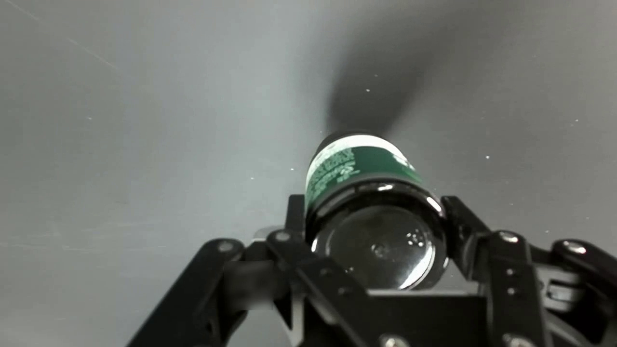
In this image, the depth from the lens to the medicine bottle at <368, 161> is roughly 167 mm.
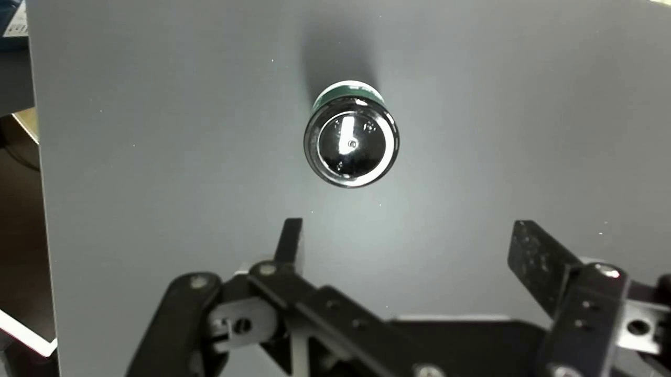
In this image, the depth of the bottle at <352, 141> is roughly 253 mm.
